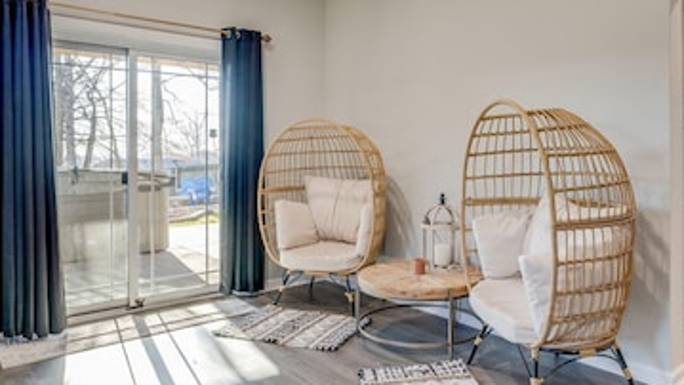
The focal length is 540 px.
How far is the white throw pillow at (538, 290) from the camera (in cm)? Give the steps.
Endpoints: (527, 254), (540, 335)
True span ≈ 36.1 cm
Apparent span = √((540 − 527)² + (335 − 254)²) = 82 px
Distance from the camera = focal length × true span / apparent span = 540 × 36.1 / 82 = 237.7 cm
